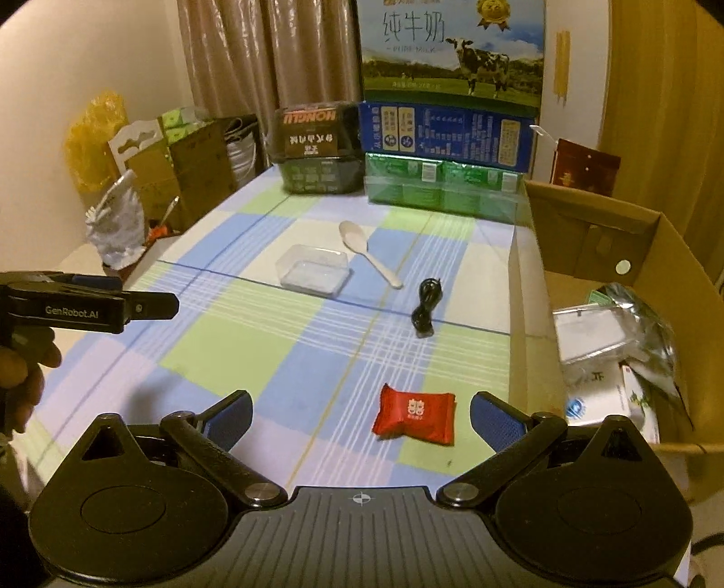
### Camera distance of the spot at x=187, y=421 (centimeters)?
8.1

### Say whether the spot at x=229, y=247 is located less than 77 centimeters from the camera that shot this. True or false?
True.

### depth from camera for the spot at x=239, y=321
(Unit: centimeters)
39.7

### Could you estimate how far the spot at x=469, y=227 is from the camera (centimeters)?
50.9

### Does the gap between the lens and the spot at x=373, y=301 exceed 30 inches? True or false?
False.

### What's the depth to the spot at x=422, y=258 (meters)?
0.459

